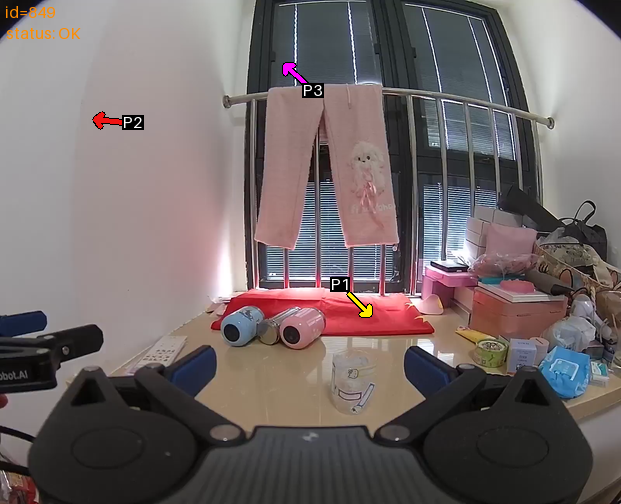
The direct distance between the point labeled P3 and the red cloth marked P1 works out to 121.1 cm.
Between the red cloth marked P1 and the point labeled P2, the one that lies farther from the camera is the red cloth marked P1.
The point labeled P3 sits 112.0 cm from the camera.
